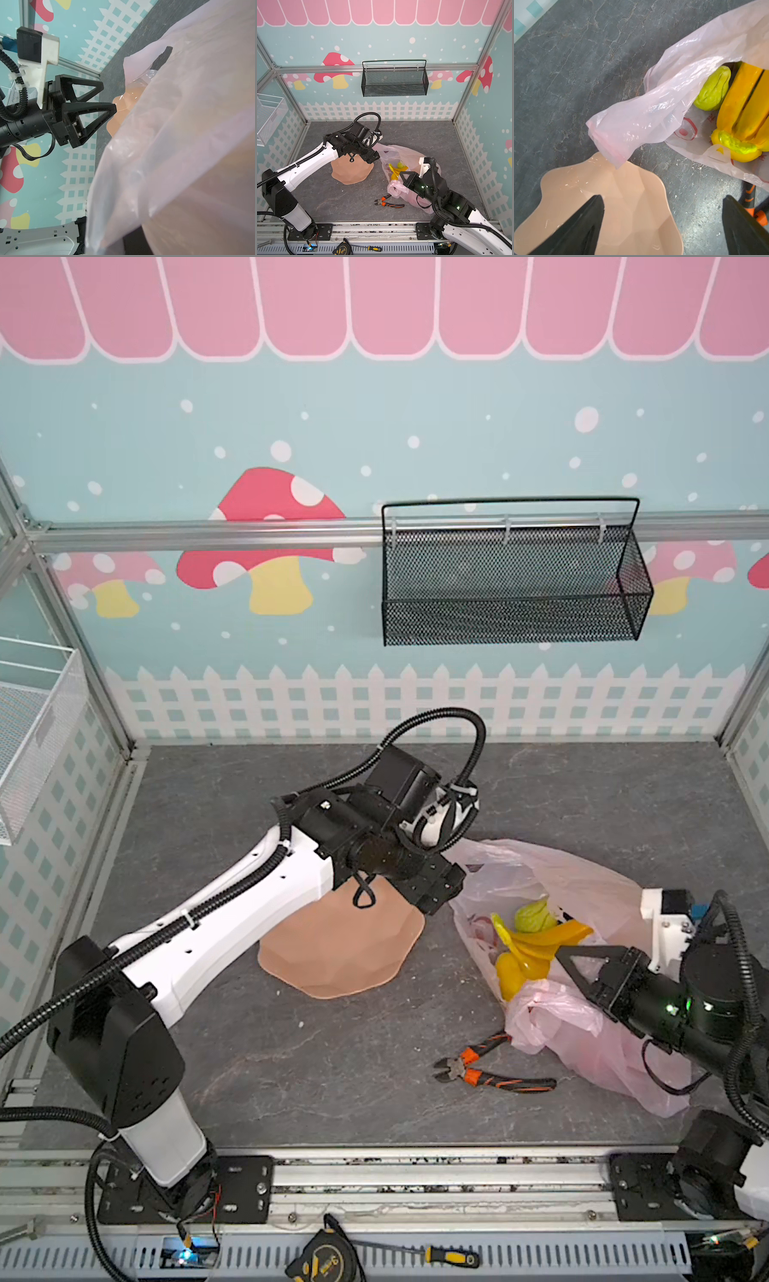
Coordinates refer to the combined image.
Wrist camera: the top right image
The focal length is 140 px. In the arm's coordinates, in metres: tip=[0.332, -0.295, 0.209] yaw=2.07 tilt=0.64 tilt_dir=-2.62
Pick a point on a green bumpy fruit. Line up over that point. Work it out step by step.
Green bumpy fruit: at (713, 90)
Where the gripper would land: (661, 168)
Gap right in the picture ≈ 0.090 m
Gap up in the picture ≈ 0.127 m
Picture right, in the arm's axes = (cos(yaw), sin(yaw)) = (cos(2.07), sin(2.07)) = (-0.479, 0.878)
Picture up, in the arm's axes = (-sin(yaw), cos(yaw)) = (-0.878, -0.479)
Move = gap right * picture right + gap up * picture up = 0.090 * (-0.479, 0.878) + 0.127 * (-0.878, -0.479) = (-0.155, 0.018) m
Goal = tip + move = (0.332, -0.295) + (-0.155, 0.018) = (0.177, -0.277) m
Distance to move = sqrt((-0.155)^2 + 0.018^2) = 0.156 m
Lined up to begin with (within 0.02 m)? 0.156 >= 0.02, so no
